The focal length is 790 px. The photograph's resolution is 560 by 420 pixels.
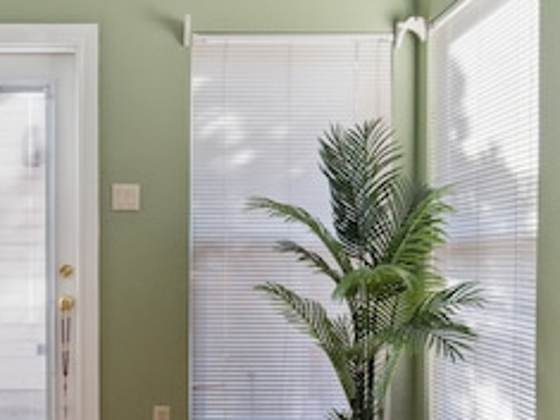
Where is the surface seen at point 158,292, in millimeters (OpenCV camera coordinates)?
(-524, 353, 3308)

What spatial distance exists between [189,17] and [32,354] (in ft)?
5.19

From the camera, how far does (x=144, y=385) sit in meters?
3.27

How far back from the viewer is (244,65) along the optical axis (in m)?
3.45

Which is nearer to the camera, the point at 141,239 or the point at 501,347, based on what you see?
the point at 501,347

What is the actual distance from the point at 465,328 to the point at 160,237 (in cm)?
129

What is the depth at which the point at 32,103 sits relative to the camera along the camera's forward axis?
11.0 feet

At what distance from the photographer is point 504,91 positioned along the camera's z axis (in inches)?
110

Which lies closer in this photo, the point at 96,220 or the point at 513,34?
the point at 513,34

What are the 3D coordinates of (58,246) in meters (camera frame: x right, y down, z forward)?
(-0.96, 0.16, 3.30)

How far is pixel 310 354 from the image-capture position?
11.2ft

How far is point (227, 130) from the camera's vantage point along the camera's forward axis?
11.2ft

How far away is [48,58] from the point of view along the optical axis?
11.0 ft

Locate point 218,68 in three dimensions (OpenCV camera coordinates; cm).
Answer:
(-28, -60, 344)

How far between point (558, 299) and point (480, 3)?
3.84 ft

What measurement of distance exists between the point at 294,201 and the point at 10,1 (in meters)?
1.47

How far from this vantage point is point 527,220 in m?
2.56

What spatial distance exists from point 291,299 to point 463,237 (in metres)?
0.66

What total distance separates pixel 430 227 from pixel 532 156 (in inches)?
18.0

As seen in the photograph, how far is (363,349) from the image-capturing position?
294cm
